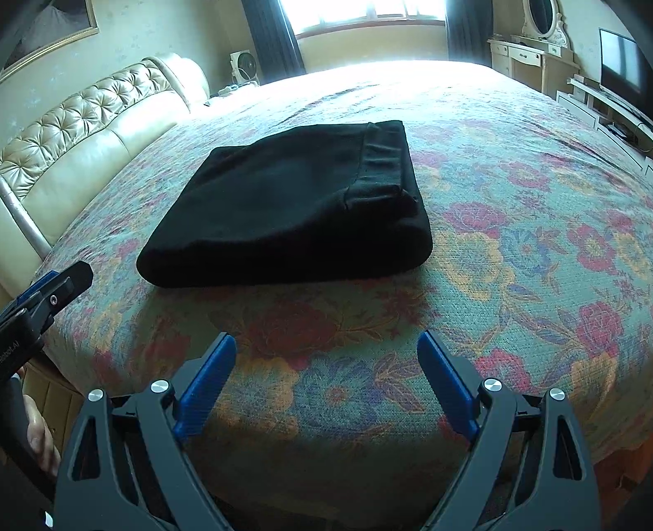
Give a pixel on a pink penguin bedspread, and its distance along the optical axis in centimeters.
This image doesn't seem to have a pink penguin bedspread in it.
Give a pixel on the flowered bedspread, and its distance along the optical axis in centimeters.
(513, 254), 18 cm
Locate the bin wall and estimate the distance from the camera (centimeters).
I can't find the bin wall in this picture.
